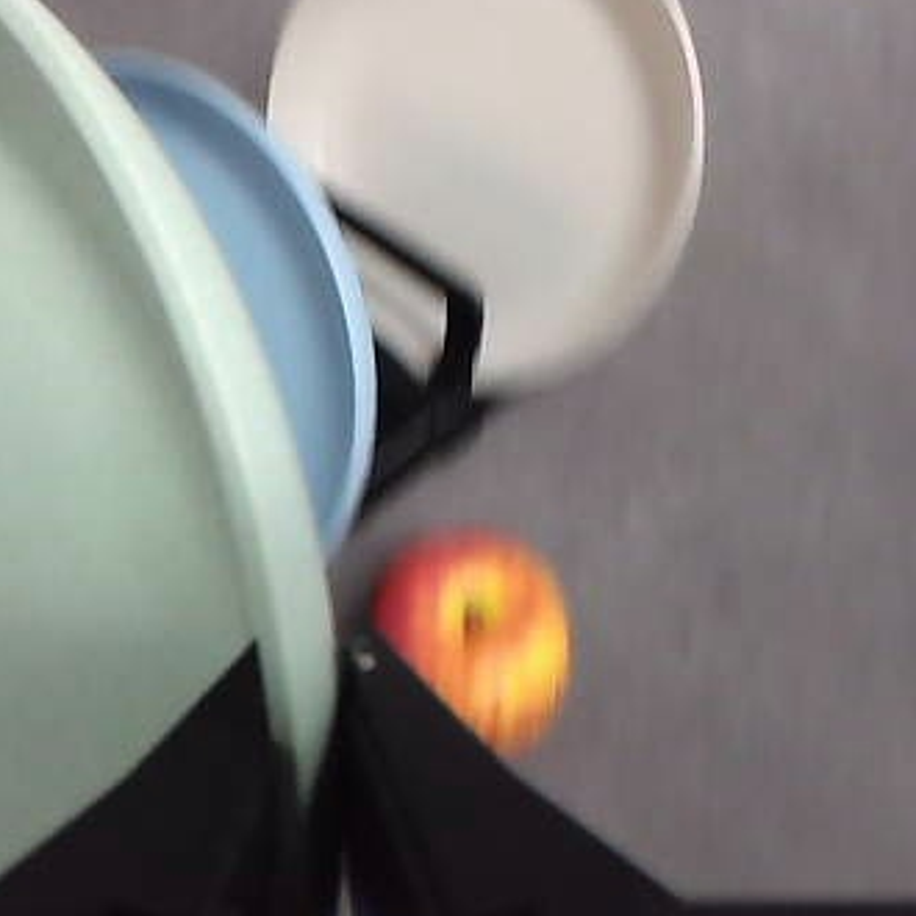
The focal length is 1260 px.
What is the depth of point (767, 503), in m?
0.502
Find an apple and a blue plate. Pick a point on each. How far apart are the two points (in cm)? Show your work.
Apple: pixel (473, 609), depth ≈ 41.0 cm
Blue plate: pixel (270, 215), depth ≈ 39.6 cm
Gap across the image ≈ 14.2 cm
Depth gap = 41.0 - 39.6 = 1.4 cm
Straight-line distance = √(gap across the image² + depth gap²) = √(14.2² + 1.4²) = 14.3 cm
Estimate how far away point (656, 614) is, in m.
0.475
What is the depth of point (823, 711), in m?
0.448
